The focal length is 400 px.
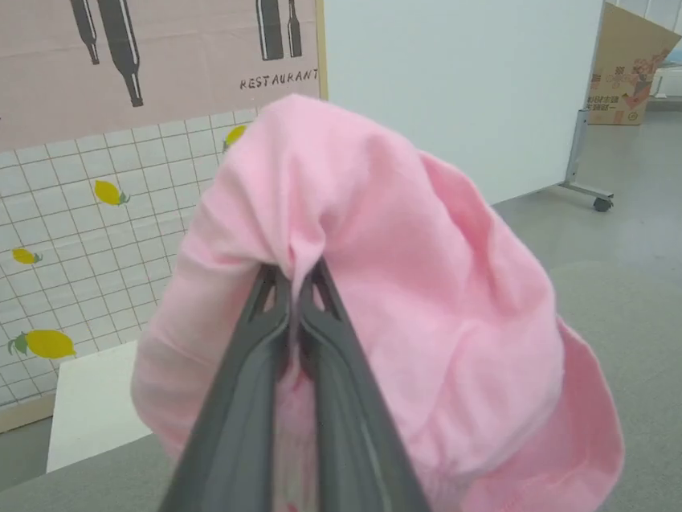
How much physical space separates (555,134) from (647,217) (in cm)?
45.5

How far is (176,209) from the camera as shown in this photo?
2.525 feet

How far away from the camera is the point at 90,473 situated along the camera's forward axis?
1.262 ft

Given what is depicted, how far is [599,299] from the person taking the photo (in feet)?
2.09

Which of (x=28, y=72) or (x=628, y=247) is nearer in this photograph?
(x=28, y=72)

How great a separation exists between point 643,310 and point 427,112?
2.705ft

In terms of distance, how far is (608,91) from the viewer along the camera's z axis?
2.65 metres

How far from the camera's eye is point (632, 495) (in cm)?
37.7

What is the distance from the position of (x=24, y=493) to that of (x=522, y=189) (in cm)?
172.4

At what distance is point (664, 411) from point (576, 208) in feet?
4.67

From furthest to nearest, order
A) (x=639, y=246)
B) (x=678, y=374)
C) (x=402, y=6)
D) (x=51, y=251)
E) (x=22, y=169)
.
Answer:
(x=639, y=246) → (x=402, y=6) → (x=51, y=251) → (x=22, y=169) → (x=678, y=374)

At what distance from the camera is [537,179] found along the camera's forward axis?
166.7 cm

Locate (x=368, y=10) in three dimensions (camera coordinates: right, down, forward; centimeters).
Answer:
(7.1, -63.0, 98.4)

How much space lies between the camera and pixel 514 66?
52.40 inches

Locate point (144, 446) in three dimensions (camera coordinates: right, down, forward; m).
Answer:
(-0.215, 0.211, 0.413)

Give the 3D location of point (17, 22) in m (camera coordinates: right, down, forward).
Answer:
(-0.491, -0.357, 0.500)

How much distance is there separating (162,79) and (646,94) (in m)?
2.98

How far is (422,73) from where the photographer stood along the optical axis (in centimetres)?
115.9

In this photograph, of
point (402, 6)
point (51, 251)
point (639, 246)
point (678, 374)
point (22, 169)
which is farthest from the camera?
point (639, 246)

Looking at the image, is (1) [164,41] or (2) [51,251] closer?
(1) [164,41]

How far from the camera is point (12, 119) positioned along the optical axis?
0.55 m

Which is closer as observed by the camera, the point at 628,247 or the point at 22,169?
the point at 22,169

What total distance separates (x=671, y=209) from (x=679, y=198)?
135 mm
